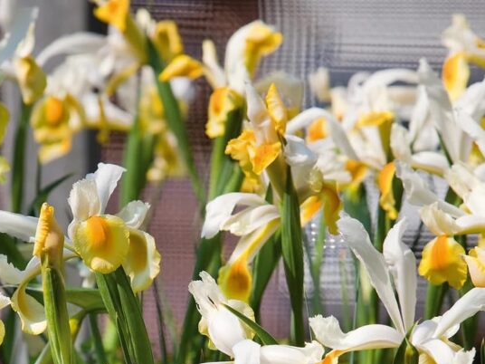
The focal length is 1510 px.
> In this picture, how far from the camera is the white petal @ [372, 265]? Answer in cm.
About 81.7 cm.
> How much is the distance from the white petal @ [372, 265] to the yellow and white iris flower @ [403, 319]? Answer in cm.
About 3.5 cm.
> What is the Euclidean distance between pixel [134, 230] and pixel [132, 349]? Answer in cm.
About 7.3 cm.
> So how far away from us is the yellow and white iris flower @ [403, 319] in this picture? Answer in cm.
About 82.4 cm.
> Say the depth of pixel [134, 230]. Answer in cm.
About 84.2 cm.
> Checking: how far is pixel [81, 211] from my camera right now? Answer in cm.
About 80.8 cm.
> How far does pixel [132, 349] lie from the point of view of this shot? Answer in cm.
About 86.8 cm.
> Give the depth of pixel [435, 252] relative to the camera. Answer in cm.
About 89.7 cm.
